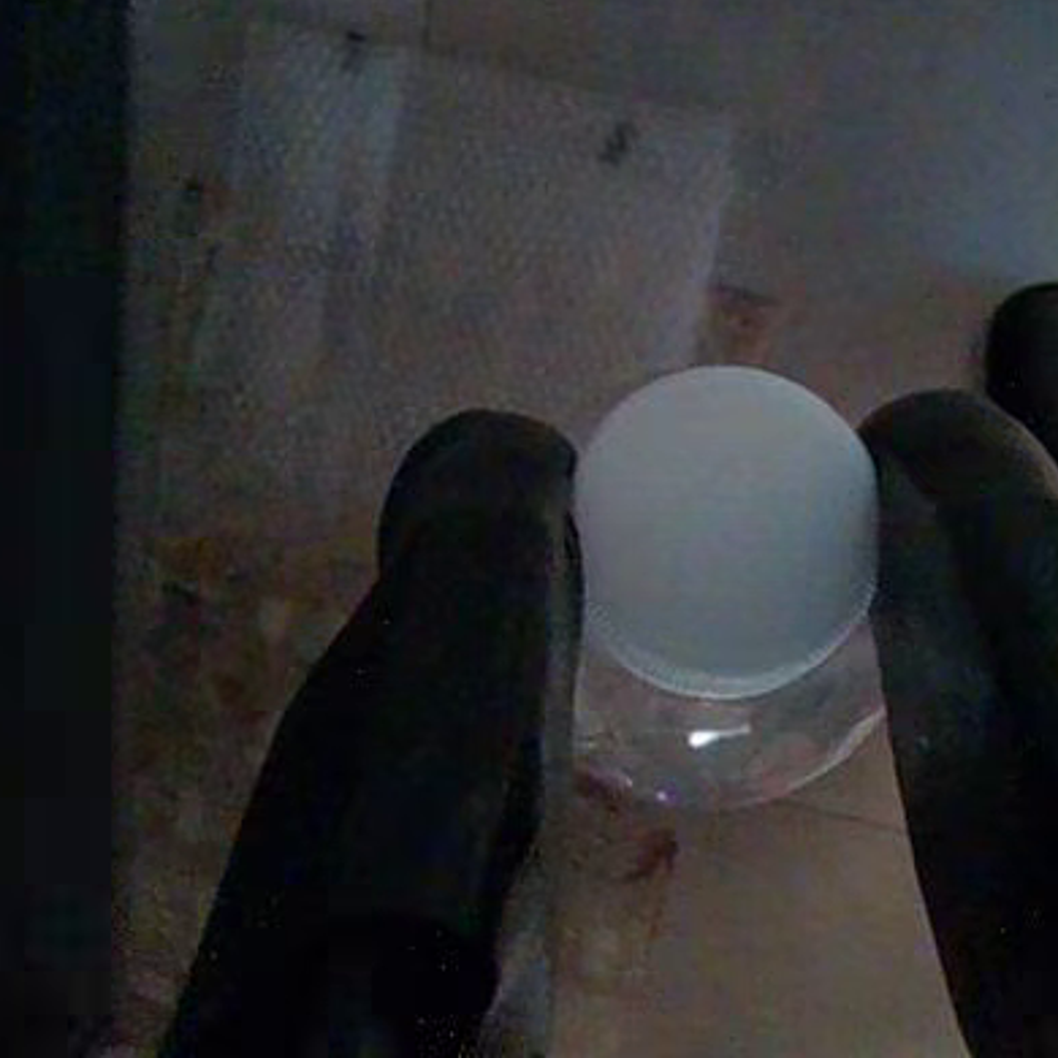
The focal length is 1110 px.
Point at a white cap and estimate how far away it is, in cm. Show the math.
Location: (725, 527)
Opposite edges: (725, 367), (725, 695)
Span in pixels = 695 − 367 = 328 px
Physical span ≈ 2.9 cm
Distance from the camera = focal length × physical span / span in pixels = 1110 × 2.9 / 328 = 9.8 cm
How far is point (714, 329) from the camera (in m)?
0.643
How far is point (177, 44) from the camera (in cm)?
68.8
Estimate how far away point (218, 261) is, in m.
0.709
